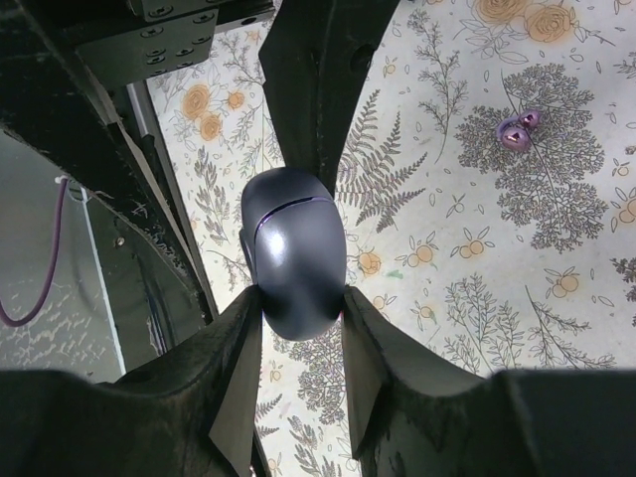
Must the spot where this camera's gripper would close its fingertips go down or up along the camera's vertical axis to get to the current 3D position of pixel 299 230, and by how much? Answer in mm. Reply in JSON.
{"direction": "up", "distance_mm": 22}

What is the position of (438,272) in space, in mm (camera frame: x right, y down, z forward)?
(88, 25, 317)

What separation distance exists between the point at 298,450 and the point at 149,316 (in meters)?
0.21

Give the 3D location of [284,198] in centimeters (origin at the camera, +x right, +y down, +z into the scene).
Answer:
(-1.0, -1.1, 12.3)

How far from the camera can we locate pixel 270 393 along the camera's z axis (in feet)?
1.20

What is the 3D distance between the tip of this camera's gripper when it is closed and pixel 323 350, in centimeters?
21.3

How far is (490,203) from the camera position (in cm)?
30.7

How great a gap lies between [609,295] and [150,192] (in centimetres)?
27.4

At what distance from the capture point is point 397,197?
1.113 ft

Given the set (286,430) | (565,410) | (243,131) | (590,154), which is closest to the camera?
(565,410)

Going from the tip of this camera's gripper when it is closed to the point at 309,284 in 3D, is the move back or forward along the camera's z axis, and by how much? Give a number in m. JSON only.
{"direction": "back", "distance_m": 0.025}

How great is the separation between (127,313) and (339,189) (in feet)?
0.89

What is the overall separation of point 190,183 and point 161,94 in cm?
12.4

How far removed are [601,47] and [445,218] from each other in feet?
0.49

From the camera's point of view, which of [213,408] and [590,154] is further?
[590,154]

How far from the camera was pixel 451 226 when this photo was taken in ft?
1.04

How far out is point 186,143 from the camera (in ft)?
1.50

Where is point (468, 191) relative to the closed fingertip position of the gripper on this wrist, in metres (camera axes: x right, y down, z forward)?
(0.115, -0.054, 0.166)

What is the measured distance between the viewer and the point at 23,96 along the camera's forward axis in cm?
8.0

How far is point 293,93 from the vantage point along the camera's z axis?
12.5cm

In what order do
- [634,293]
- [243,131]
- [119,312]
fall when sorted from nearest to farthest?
1. [634,293]
2. [243,131]
3. [119,312]

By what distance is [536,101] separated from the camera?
303mm

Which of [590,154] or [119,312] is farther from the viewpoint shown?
[119,312]

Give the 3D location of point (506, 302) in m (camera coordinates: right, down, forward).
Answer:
(0.127, 0.043, 0.293)

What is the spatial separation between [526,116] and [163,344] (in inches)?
14.82

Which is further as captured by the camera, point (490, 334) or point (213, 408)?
point (490, 334)

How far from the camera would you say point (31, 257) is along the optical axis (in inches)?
22.17
